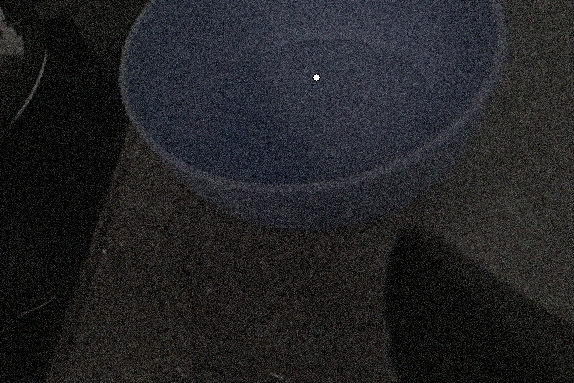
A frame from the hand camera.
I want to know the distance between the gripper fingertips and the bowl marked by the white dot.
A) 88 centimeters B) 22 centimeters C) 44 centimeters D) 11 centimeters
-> B
